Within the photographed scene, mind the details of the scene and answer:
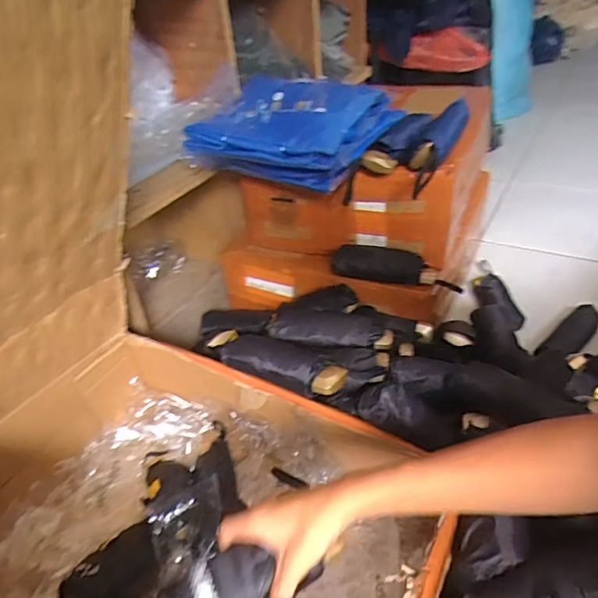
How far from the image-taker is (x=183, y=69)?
0.881 metres

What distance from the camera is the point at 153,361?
757 millimetres

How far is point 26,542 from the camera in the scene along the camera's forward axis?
661 mm

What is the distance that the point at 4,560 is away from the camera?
0.639 metres

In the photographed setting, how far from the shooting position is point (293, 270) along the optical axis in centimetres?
87.8

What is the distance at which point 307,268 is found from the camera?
870 mm

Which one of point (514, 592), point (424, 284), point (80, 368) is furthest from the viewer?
point (424, 284)

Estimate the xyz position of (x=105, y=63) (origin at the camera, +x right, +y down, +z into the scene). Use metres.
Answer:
(-0.172, -0.208, 0.439)

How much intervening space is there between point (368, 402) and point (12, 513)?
500 mm

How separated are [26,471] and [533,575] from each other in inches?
24.74

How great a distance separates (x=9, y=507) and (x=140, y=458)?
18.1 cm

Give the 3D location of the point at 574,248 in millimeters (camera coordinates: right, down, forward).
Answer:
(873, -159, 1568)

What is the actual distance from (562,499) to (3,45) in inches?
21.14

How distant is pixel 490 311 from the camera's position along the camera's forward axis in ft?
2.975

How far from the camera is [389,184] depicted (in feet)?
2.487

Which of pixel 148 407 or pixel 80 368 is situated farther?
pixel 148 407

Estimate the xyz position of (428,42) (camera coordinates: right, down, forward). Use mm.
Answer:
(317, -625, 1209)

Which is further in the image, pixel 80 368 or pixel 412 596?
pixel 80 368

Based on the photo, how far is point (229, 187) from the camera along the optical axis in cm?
100.6

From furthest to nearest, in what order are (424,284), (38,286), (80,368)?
(424,284), (80,368), (38,286)

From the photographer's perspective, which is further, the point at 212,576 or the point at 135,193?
the point at 135,193

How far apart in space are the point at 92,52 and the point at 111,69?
1.13 inches

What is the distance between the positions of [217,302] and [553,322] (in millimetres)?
666
